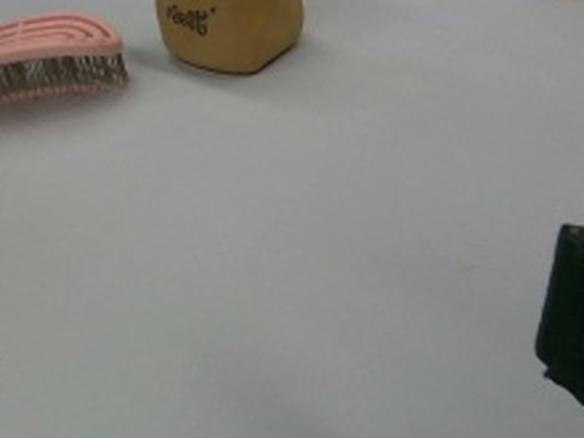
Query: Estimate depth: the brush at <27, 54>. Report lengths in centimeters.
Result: 29.4cm
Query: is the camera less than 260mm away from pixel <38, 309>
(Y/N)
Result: Y
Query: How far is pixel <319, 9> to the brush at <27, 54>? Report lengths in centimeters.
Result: 18.6cm
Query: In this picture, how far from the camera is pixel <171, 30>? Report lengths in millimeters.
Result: 318mm
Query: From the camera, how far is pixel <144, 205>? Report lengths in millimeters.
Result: 240mm
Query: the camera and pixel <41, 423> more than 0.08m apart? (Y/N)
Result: Y
